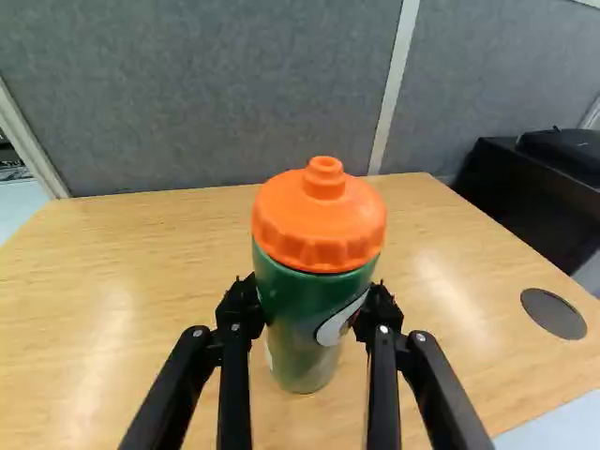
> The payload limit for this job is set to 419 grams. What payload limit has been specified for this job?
The specified payload limit is 419 grams.
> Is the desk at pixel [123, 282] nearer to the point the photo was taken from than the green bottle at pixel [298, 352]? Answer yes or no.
no
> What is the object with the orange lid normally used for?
Holding a drink
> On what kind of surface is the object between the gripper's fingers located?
A light wooden tabletop
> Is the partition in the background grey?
Yes, the partition in the background is grey.
